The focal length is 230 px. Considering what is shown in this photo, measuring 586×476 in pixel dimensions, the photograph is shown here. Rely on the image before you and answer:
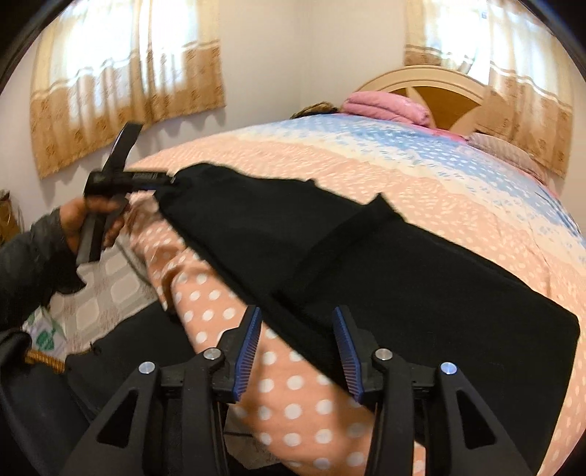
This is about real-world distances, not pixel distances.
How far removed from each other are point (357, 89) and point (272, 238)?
2122 mm

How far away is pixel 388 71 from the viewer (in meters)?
1.33

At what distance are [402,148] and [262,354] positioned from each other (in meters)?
0.68

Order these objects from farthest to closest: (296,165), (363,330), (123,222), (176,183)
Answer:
(296,165) > (176,183) > (123,222) > (363,330)

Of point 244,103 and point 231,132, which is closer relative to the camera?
point 231,132

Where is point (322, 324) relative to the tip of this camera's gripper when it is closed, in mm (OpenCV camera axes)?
(16, 8, 7)

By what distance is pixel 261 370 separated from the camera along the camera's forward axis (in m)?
0.13

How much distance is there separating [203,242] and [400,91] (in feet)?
6.56

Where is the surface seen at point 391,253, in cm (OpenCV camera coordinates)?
(7.1, 0.1, 15.6)

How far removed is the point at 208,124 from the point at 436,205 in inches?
71.31

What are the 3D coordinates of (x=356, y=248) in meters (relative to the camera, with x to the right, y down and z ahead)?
(0.045, -0.003, 0.161)

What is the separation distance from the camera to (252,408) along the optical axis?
116 millimetres

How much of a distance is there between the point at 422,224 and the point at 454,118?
176.2cm

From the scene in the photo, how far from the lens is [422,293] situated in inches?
5.23

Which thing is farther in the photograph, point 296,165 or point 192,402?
point 296,165

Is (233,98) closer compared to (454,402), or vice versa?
(454,402)

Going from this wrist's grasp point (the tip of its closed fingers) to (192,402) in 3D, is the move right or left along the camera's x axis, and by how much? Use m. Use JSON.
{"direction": "left", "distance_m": 0.032}

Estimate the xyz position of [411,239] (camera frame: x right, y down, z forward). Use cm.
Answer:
(9.2, -1.1, 16.2)

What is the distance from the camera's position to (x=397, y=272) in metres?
0.15

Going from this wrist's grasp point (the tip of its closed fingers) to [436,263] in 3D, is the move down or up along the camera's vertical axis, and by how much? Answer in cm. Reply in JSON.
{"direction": "up", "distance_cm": 2.9}

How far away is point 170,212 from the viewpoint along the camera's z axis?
0.900ft

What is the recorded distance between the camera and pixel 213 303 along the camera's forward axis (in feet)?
0.57

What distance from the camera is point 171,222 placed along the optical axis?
0.882 feet

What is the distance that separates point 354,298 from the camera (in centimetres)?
14.1

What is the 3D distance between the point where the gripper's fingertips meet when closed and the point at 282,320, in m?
0.02

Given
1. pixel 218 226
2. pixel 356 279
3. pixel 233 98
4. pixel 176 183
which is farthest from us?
pixel 233 98

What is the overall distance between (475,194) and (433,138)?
768mm
